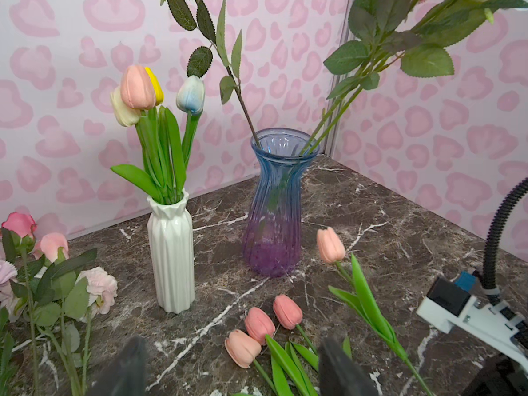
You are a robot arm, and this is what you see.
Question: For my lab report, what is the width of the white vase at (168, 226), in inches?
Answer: Probably around 2.2 in.

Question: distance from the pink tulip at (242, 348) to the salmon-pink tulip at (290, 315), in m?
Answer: Straight line: 0.085 m.

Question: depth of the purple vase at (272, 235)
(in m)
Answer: Depth: 0.477 m.

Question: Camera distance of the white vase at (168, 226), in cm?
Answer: 37.9 cm, roughly.

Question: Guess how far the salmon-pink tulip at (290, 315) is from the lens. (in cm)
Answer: It's about 42.4 cm away.

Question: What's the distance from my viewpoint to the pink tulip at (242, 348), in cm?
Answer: It's 37.9 cm away.

